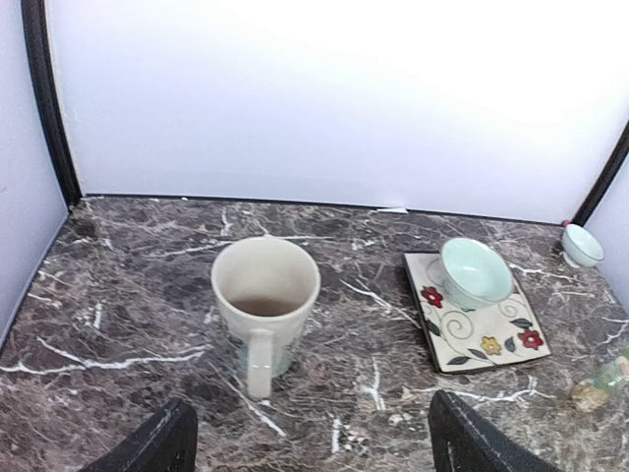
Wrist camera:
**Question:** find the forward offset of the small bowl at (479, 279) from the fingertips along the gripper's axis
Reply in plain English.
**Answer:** Along the tool axis, the small bowl at (479, 279) sits beyond the tool tip by 32 centimetres.

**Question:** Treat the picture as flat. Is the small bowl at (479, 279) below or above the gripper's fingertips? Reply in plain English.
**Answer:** In the picture, the small bowl at (479, 279) is above the gripper's fingertips.

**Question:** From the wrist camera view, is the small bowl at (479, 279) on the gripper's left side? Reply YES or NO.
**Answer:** NO.

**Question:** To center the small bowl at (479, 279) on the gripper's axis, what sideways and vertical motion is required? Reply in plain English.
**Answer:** To line the gripper up with the small bowl at (479, 279) in its own frame, it should move 25 centimetres right and 15 centimetres down.

